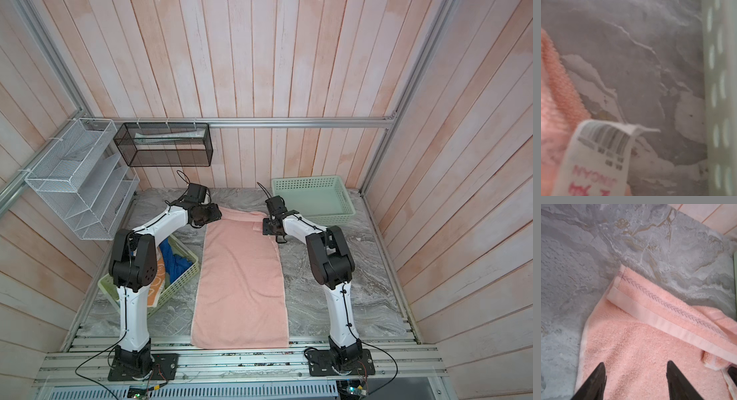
Determine the distance from the point at [546, 6] to the point at [628, 86]. Measure in millimetres. Format: JSON
Answer: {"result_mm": 67}
What's the depth to the point at [637, 108] in millimetres? Format: JSON
Answer: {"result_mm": 116}
Depth of the point at [546, 6] from the viewer in millimetres? Format: JSON
Answer: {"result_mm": 132}
Please report the distance between the lens and the point at [684, 45]. Measure in millimetres. Format: JSON
Answer: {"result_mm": 122}
Guess how far the point at [654, 141] is from the lens. Measure in millimetres. Format: JSON
Answer: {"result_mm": 112}
